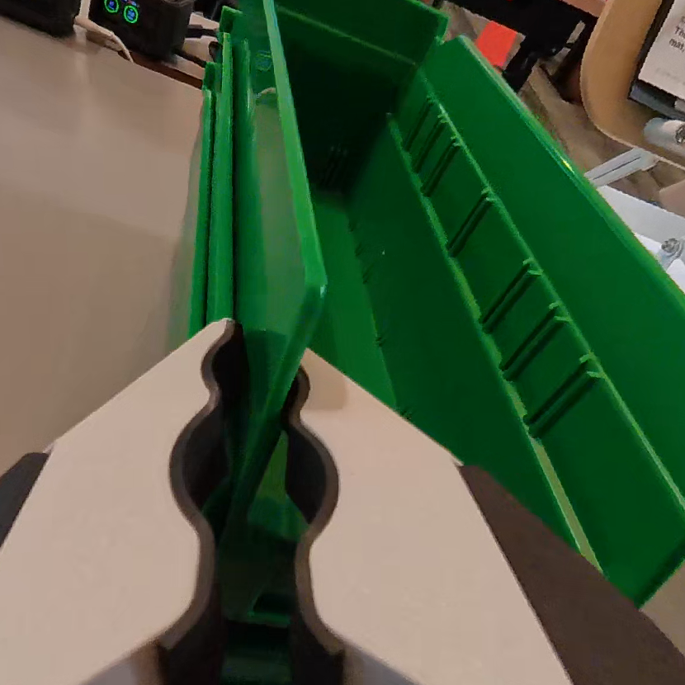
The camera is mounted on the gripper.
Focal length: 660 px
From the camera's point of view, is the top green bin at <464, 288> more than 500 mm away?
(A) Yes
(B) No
B
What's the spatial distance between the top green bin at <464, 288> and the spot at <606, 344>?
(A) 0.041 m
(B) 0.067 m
B
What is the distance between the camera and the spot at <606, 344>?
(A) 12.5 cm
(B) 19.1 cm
B
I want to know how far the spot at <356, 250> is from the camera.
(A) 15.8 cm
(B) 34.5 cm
B
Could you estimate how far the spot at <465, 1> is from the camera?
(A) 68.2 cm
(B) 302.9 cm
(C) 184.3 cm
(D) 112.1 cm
C
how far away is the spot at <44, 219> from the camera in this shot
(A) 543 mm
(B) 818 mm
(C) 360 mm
C
